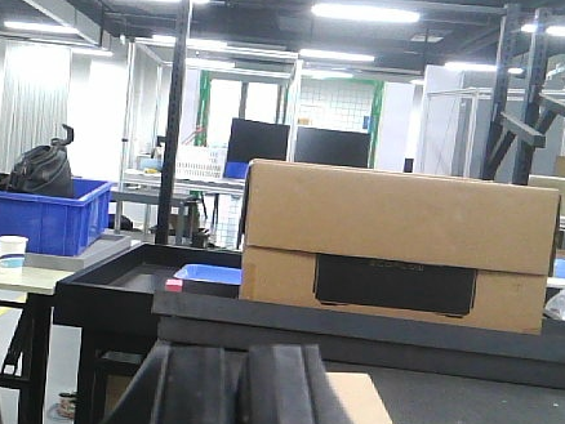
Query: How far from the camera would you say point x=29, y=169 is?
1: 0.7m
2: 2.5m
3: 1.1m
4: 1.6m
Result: 4
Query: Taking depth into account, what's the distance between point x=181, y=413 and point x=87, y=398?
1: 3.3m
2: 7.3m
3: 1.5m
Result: 3
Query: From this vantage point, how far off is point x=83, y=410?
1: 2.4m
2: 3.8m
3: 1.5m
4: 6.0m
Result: 3
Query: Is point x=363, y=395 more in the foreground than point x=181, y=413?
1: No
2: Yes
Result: 1
